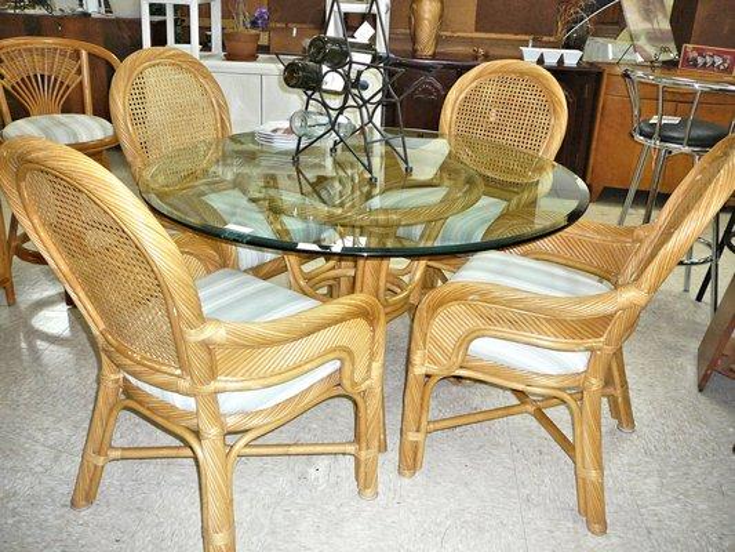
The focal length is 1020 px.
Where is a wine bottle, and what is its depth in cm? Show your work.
Pixel: (339, 51)
Endpoints: (306, 50), (375, 54)
Size in pixels = √((375 - 306)² + (54 - 50)²) = 69 px
Actual size ≈ 19.2 cm
Depth = focal length × actual size / size in pixels = 1020 × 19.2 / 69 = 283.8 cm
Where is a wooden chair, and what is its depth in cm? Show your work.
Pixel: (174, 119)
Endpoints: (133, 55), (270, 273)
Size in pixels = √((270 - 133)² + (273 - 55)²) = 257 px
Actual size ≈ 81.7 cm
Depth = focal length × actual size / size in pixels = 1020 × 81.7 / 257 = 324.3 cm
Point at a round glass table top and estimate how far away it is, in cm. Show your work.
Pixel: (359, 202)
Endpoints: (144, 189), (586, 202)
Size in pixels = √((586 - 144)² + (202 - 189)²) = 442 px
Actual size ≈ 120.1 cm
Depth = focal length × actual size / size in pixels = 1020 × 120.1 / 442 = 277.2 cm
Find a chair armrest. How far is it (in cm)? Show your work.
Pixel: (513, 320)
Endpoints: (414, 326), (646, 301)
Size in pixels = √((646 - 414)² + (326 - 301)²) = 233 px
Actual size ≈ 57.9 cm
Depth = focal length × actual size / size in pixels = 1020 × 57.9 / 233 = 253.5 cm
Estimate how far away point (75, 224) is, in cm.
215.5
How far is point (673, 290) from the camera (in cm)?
411.8
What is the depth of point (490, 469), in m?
2.89
